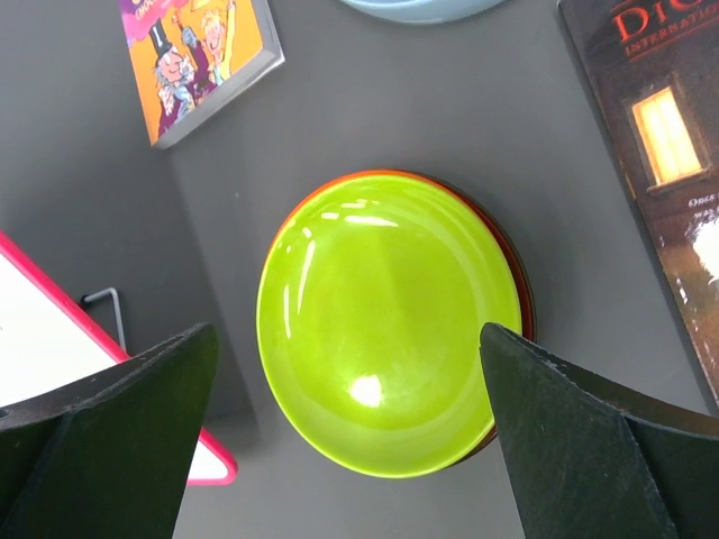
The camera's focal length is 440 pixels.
Would the cartoon-cover book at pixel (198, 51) sit on the right once the photo is rotated through 180 degrees? Answer: Yes
Taking rightward in the camera view as positive, is the sideways position of the cartoon-cover book minus that of the gripper negative or positive? Answer: Negative
